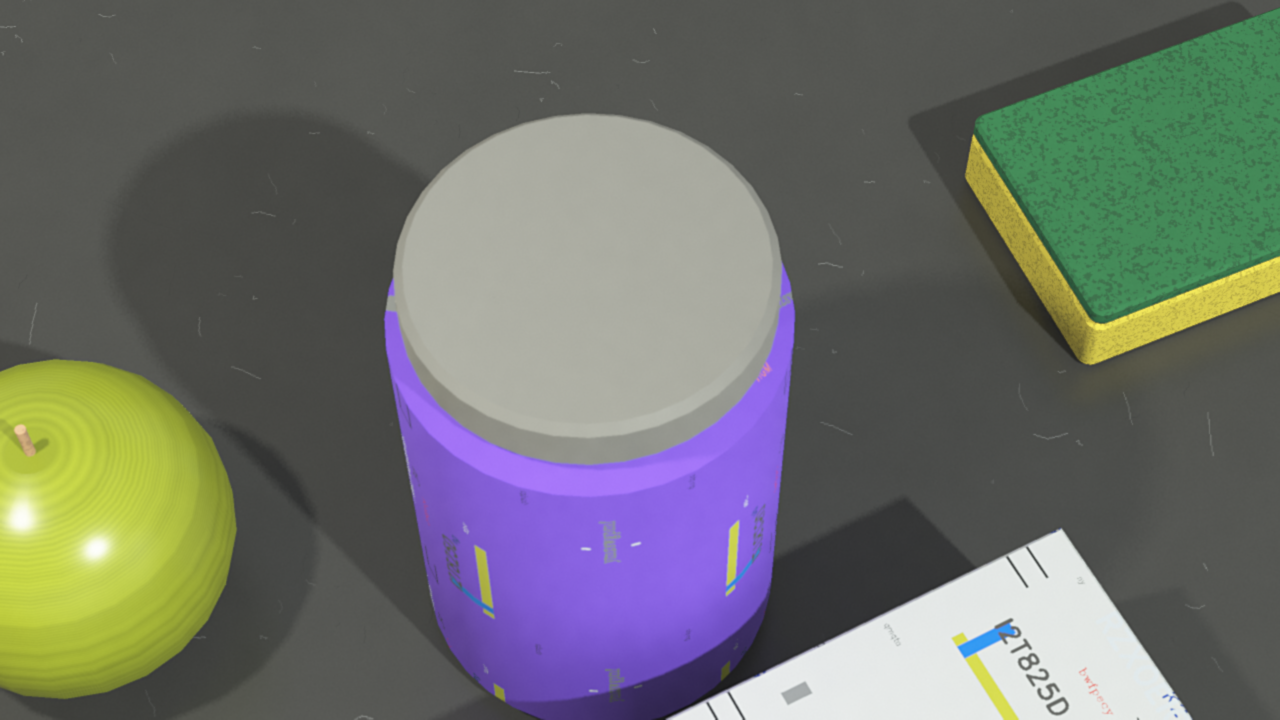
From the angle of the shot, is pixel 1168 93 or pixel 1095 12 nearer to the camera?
pixel 1168 93

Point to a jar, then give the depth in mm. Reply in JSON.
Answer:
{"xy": [593, 411], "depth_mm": 473}

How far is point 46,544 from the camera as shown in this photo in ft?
1.780

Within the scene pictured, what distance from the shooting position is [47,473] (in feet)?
1.794

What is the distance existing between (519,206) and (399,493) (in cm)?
15.1

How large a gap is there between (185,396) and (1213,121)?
288 millimetres

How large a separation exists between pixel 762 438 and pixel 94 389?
6.48 inches

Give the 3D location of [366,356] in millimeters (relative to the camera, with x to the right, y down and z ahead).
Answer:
(-74, -1, 651)

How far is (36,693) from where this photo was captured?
22.42 inches

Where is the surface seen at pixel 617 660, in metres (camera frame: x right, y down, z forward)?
(-0.005, 0.069, 0.555)

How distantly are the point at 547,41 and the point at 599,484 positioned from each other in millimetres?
252

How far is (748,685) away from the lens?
21.36 inches

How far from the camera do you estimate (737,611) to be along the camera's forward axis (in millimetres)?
568

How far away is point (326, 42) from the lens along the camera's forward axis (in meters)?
0.707

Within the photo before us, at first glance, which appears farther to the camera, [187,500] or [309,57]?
[309,57]

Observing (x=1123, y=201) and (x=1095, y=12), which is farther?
(x=1095, y=12)

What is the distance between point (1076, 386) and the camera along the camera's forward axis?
0.645m

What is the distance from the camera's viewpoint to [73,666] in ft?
1.823
